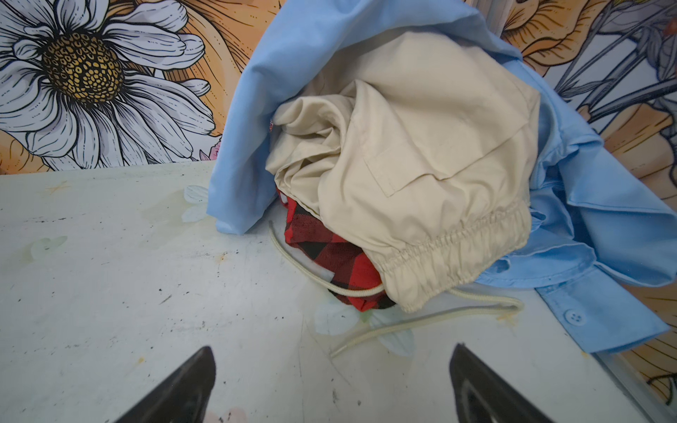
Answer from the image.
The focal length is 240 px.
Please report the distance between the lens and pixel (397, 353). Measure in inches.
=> About 7 in from the camera.
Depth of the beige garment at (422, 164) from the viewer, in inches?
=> The beige garment at (422, 164) sits about 7 in away.
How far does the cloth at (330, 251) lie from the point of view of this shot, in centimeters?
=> Depth: 22 cm.
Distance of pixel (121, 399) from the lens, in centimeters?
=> 17 cm from the camera.
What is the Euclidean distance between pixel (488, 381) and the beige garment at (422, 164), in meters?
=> I get 0.13 m.
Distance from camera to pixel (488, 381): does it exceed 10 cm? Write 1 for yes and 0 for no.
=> 0
